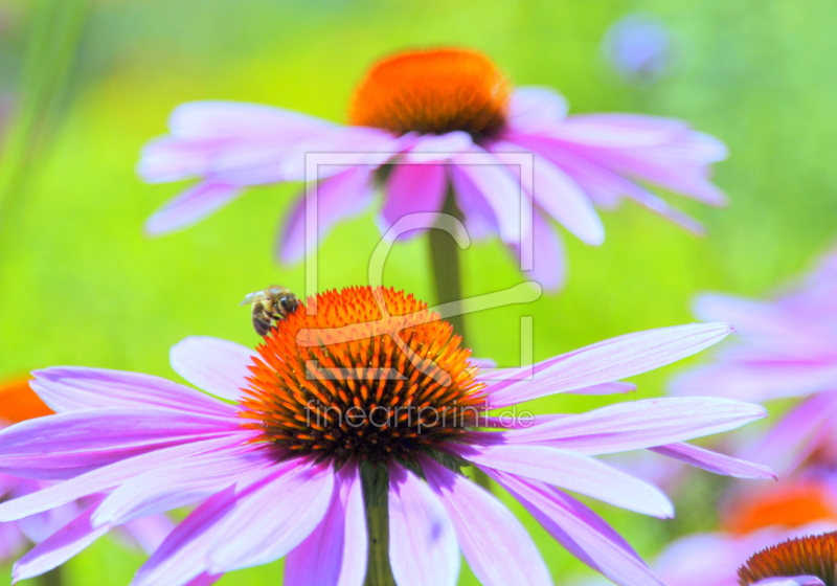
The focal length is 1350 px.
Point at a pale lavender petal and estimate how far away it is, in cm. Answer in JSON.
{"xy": [640, 424], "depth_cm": 18.3}
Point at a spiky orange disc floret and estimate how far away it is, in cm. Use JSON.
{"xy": [361, 379], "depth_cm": 19.9}
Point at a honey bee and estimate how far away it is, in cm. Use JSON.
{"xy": [270, 307], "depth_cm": 22.7}
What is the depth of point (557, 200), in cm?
24.8
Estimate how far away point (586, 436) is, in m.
0.187
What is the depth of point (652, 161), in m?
0.274
